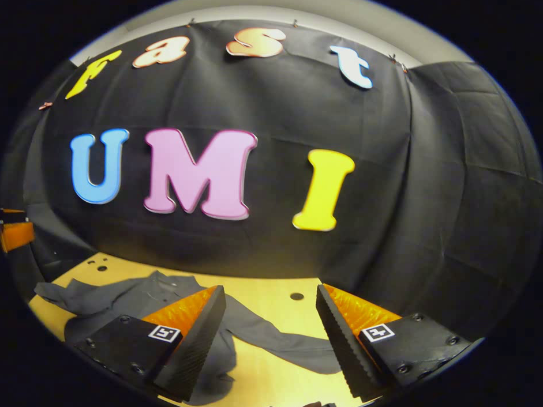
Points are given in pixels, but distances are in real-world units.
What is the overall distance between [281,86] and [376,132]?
0.374m

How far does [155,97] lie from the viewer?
0.414 meters

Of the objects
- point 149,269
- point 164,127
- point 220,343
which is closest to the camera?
point 220,343

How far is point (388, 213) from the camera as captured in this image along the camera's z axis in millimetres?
648

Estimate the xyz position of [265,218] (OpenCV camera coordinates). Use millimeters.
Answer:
(-20, 53, 590)

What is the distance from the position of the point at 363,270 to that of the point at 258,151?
69.8 cm

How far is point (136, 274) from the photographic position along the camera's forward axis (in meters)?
0.561

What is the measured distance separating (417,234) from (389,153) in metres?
0.362

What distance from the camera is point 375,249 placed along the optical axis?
2.222 ft

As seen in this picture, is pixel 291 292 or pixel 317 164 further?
pixel 291 292

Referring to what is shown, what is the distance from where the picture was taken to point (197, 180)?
513 mm

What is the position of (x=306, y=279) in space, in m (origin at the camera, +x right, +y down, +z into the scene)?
(0.149, 0.366, 0.720)

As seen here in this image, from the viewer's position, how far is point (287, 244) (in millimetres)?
640

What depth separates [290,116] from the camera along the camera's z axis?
0.501 metres

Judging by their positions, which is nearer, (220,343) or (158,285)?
(220,343)

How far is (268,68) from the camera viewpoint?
1.456 ft

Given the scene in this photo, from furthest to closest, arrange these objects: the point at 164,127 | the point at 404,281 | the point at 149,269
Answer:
the point at 149,269
the point at 404,281
the point at 164,127

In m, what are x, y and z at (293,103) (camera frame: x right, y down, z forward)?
(0.069, -0.349, 0.490)

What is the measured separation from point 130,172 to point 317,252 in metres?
0.743

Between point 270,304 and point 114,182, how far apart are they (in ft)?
2.331

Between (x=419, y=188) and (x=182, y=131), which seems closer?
(x=182, y=131)

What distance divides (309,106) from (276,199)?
357mm

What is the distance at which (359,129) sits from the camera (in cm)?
53.8
